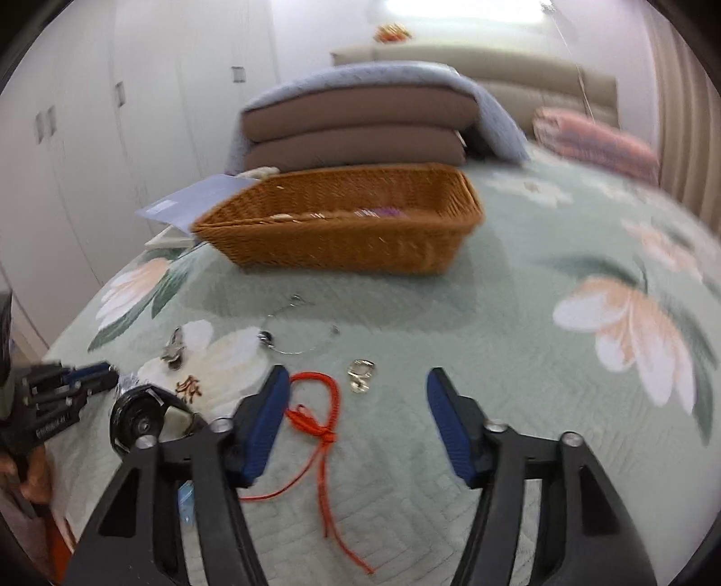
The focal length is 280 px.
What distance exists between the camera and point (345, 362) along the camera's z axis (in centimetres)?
17.9

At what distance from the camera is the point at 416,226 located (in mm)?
186

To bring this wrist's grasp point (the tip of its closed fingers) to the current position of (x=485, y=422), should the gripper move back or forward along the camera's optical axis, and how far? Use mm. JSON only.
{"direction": "back", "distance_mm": 55}

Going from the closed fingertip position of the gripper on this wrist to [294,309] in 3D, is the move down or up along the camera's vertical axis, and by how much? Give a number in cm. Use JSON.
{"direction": "up", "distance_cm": 2.9}

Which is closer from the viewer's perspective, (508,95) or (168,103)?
(168,103)

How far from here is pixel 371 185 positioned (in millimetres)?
343

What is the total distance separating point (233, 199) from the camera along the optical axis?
1.014 feet

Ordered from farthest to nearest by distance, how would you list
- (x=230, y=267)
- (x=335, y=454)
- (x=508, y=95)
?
1. (x=508, y=95)
2. (x=230, y=267)
3. (x=335, y=454)

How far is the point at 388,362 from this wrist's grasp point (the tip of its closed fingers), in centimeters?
4.8

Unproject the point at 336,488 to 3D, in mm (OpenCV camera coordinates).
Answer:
(-11, 94, 114)

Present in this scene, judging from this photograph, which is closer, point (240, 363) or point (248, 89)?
point (240, 363)

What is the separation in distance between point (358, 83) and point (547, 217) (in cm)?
53.6

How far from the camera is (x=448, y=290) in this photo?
223 mm

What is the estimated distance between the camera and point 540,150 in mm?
890

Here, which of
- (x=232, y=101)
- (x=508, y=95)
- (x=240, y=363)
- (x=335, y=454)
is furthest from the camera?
(x=232, y=101)

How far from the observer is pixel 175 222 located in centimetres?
36.9

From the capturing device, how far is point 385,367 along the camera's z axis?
6.74 inches

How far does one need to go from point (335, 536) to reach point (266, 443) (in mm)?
68

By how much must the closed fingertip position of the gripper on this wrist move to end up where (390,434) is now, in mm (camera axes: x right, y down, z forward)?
(15, 35, 6)

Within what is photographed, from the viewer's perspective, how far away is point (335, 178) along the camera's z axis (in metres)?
0.351

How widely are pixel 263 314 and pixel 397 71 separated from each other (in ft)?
2.100

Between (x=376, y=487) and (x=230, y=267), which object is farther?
(x=230, y=267)

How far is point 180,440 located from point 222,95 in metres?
1.816

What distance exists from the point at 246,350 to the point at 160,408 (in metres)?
0.081

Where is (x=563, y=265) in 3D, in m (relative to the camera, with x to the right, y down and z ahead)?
(0.216, -0.037, 0.233)

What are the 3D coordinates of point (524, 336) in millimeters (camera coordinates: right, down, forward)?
(118, 26, 172)

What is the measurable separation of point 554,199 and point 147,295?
0.664 meters
